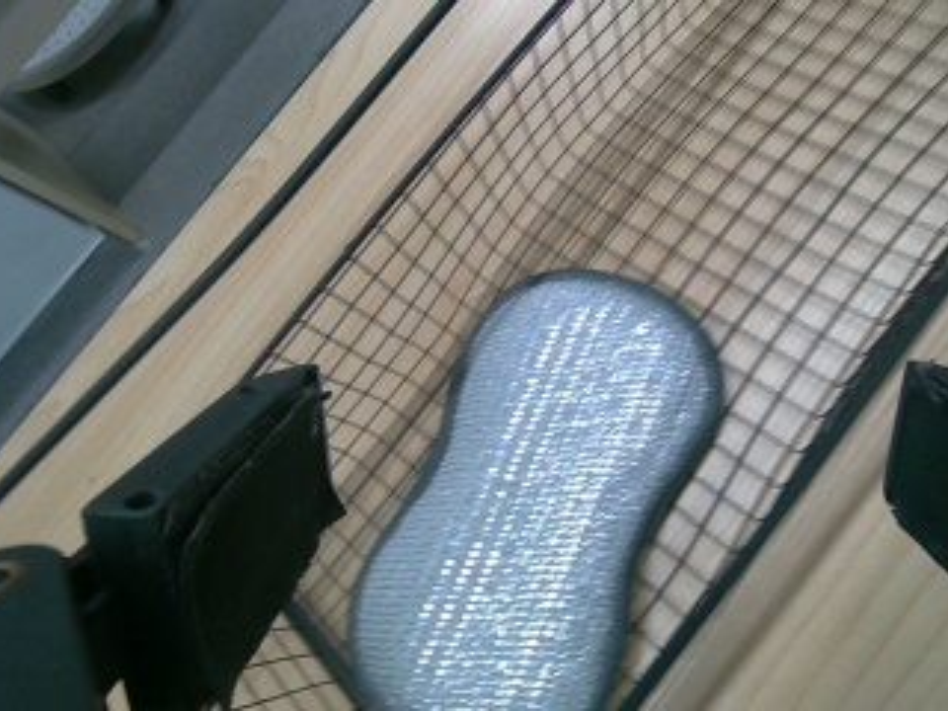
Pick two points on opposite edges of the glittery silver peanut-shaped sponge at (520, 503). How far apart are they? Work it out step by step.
Physical size ≈ 8.2 cm
Edge pixels: (428, 466), (639, 551)
Apparent size = √((639 - 428)² + (551 - 466)²) = 227 px
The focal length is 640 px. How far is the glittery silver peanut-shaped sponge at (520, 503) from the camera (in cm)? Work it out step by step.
Distance = focal length × physical size / apparent size = 640 × 8.2 / 227 = 23.1 cm
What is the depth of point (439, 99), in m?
0.316
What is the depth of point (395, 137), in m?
0.318
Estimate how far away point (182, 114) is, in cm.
124.0
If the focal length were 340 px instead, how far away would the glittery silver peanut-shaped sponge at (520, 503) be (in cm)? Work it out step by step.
Distance = focal length × physical size / apparent size = 340 × 8.2 / 227 = 12.3 cm
